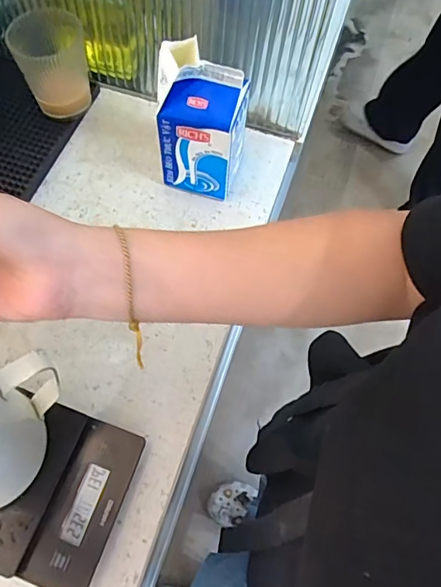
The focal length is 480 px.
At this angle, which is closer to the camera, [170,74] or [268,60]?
[170,74]

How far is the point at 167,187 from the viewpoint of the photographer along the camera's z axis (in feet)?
1.703

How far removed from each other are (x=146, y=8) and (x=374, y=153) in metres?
1.117

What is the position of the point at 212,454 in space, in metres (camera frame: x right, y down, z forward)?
(-0.020, 0.379, 1.174)

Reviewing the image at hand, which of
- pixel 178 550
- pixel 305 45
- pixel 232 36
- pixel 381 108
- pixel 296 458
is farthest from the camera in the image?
pixel 381 108

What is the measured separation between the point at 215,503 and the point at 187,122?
2.939 ft

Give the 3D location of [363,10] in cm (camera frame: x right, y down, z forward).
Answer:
(49.0, -97.0, 162.3)

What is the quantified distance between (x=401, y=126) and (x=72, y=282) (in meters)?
1.393

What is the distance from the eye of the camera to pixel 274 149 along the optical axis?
1.811 feet

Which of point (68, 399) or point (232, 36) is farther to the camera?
point (232, 36)

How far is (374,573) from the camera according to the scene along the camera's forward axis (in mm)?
238

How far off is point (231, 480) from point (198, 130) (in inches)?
35.94

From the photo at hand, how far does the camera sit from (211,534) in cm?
109.1

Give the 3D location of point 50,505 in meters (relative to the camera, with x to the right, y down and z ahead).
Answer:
(-0.131, 0.162, 0.379)

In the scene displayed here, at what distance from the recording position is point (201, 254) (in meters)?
0.275

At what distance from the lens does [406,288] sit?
300 mm

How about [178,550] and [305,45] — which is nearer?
[305,45]

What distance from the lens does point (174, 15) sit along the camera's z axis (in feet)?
1.531

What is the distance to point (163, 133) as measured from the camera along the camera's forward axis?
0.452m

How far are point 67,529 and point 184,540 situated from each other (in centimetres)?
80.3

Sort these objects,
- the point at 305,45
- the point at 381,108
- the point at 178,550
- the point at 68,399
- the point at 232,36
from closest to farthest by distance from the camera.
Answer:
1. the point at 68,399
2. the point at 232,36
3. the point at 305,45
4. the point at 178,550
5. the point at 381,108

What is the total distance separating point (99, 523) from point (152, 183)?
33.0 centimetres

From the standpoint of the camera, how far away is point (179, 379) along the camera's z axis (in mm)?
440
